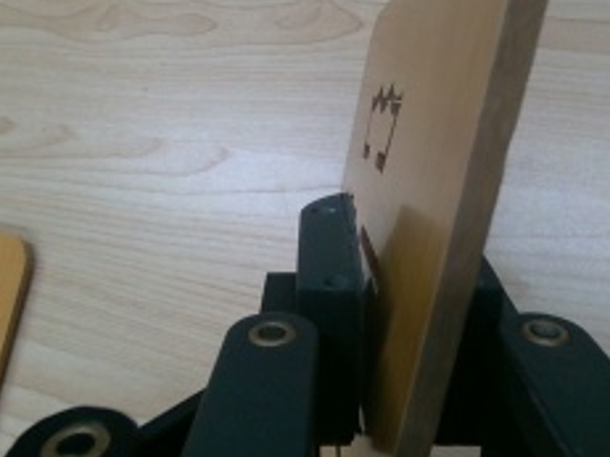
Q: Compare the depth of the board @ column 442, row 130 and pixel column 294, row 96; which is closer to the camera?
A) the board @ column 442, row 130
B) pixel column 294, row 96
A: A
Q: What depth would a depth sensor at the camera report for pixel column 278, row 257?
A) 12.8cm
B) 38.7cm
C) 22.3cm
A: C
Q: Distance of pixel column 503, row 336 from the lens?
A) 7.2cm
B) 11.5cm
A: A
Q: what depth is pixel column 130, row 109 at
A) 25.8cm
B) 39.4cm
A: A
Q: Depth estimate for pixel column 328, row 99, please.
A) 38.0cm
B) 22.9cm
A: B
